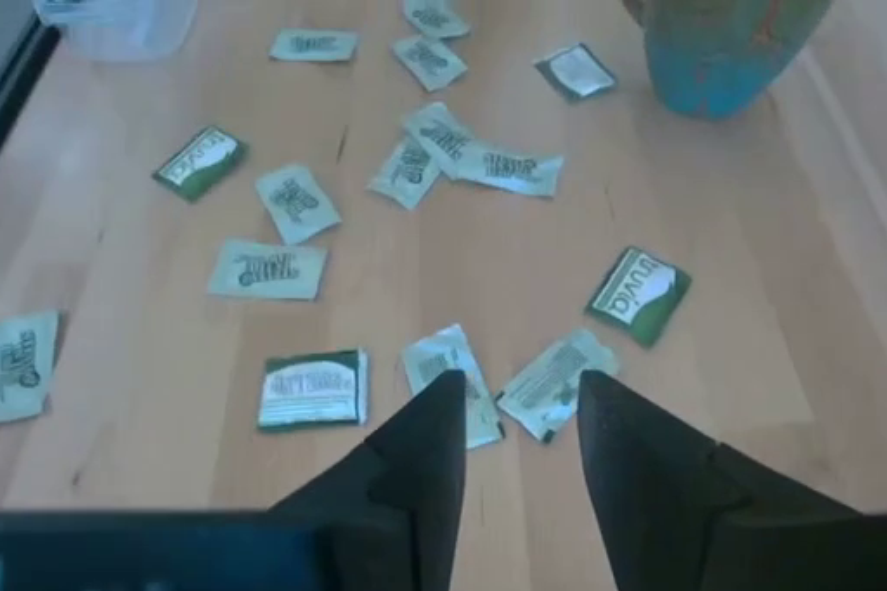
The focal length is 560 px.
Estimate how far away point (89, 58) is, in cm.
42.1
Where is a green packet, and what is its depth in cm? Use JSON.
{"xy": [645, 285], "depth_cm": 30.4}
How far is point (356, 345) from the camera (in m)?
0.29
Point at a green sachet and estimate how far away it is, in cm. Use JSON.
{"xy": [14, 380], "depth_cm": 28.4}
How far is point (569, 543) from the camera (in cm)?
24.1
